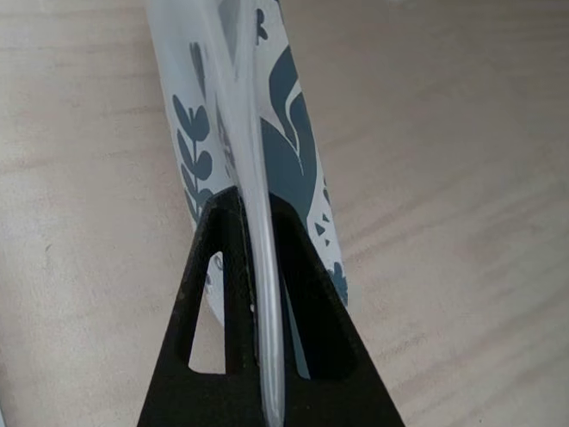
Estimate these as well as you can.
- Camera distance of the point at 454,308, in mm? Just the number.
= 223
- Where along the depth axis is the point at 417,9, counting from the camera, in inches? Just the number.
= 11.5
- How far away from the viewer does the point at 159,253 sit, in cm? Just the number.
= 19.7
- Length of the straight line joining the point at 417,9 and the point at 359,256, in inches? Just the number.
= 5.7
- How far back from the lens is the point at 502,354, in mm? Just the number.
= 220
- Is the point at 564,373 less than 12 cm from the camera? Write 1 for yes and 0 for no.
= 0
